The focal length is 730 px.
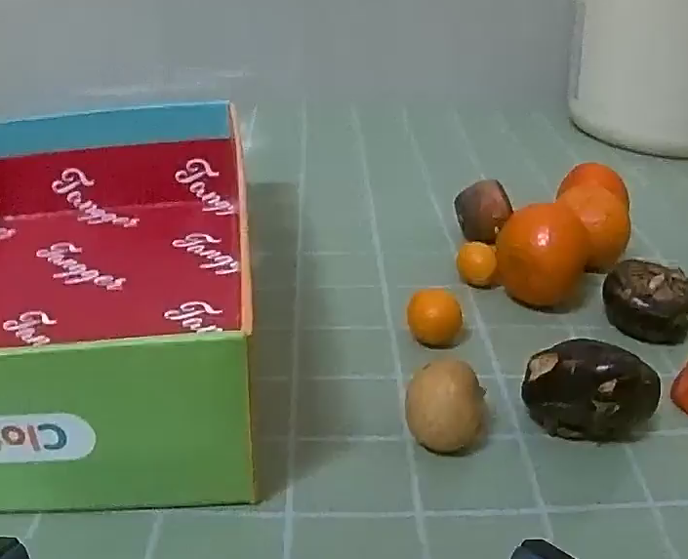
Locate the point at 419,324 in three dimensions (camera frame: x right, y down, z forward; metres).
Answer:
(0.028, 0.017, 0.273)

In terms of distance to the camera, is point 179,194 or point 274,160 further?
point 274,160

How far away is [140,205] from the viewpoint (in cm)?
39.0

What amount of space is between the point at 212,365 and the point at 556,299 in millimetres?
171

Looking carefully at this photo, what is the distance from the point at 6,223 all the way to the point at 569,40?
472mm

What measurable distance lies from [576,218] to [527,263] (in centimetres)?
3.2

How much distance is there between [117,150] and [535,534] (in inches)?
11.41

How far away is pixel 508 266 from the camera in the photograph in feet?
0.979

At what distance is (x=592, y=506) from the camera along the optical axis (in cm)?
20.3

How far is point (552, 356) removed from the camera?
222 mm

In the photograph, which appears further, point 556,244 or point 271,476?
point 556,244

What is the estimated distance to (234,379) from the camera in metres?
0.177

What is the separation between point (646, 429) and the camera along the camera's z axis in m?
0.236

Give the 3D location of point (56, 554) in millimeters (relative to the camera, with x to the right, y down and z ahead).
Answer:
(-79, 75, 179)

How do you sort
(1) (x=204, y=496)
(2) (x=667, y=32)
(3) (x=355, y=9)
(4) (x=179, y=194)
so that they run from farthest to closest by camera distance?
(3) (x=355, y=9) → (2) (x=667, y=32) → (4) (x=179, y=194) → (1) (x=204, y=496)

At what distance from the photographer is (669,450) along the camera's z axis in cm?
22.6

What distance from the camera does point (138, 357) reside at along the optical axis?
170mm

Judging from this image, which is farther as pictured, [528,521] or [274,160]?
[274,160]

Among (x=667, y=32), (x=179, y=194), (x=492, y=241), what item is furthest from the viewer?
(x=667, y=32)

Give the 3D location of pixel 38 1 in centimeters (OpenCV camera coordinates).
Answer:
(-25.9, -25.2, 57.0)

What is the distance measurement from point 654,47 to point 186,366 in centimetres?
43.5

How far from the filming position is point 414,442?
0.229 m

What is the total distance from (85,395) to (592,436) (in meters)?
0.158
